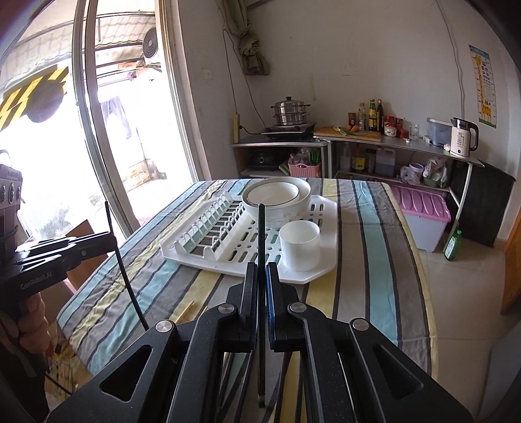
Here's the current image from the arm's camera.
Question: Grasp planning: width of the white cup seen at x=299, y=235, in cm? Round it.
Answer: It's about 6cm across.

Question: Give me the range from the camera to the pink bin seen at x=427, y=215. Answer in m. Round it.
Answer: Roughly 0.94m.

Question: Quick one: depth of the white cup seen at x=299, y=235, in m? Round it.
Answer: 0.34m.

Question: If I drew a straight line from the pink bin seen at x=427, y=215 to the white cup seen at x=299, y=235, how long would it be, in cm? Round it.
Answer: I'd say 116cm.

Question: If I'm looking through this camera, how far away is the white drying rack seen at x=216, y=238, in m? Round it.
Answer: The white drying rack seen at x=216, y=238 sits about 0.45m away.

